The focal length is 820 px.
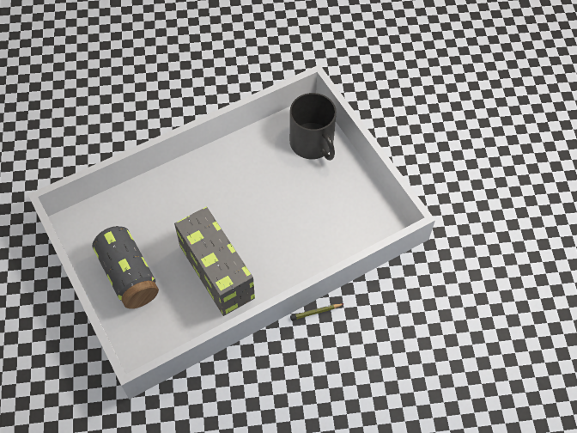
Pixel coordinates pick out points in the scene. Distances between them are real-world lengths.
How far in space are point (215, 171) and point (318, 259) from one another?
10.57 inches

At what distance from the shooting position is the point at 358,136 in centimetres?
155.7

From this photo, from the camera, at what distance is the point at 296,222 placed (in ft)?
4.991

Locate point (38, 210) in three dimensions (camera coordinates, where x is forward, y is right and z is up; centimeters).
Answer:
(144.9, -43.7, 1.1)

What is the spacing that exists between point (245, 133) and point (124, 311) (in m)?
0.426

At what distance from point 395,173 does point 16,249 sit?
69.8 centimetres

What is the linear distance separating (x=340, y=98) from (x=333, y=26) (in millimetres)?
260

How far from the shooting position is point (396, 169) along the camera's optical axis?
4.900 feet

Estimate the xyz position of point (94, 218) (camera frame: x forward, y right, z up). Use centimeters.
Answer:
(152.4, -35.6, -0.4)

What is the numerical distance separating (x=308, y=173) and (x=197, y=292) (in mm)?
317

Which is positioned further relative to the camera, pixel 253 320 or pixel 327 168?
pixel 327 168

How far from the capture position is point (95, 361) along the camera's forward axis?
1394 millimetres

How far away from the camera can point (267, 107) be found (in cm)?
161.3

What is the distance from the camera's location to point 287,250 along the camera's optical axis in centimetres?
149.3

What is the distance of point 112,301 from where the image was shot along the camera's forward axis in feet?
4.736

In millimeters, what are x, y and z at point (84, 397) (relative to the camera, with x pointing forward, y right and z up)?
(1364, -336, -298)

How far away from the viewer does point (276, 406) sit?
4.451 ft

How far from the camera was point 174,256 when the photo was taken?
4.878 ft

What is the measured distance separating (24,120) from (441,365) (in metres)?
0.929
